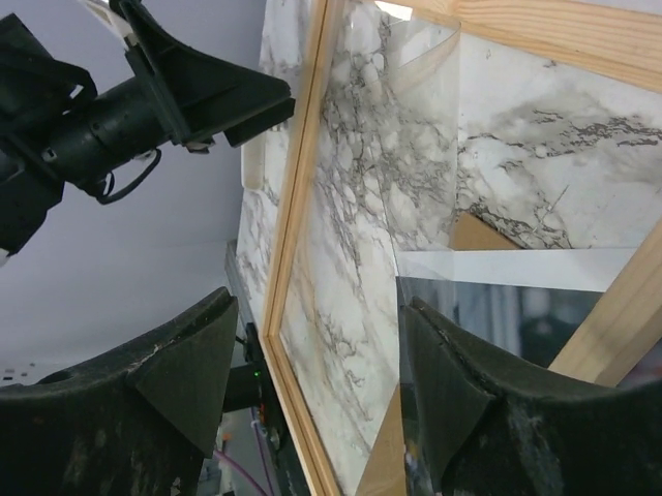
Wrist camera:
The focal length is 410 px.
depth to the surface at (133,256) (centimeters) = 73.6
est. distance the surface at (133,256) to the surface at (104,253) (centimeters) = 4.7
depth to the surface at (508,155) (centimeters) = 19.7
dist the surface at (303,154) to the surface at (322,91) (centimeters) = 6.4
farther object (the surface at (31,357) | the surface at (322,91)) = surface at (31,357)
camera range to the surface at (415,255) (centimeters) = 26.3
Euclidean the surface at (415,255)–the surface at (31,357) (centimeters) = 85.1
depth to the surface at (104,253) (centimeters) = 70.9
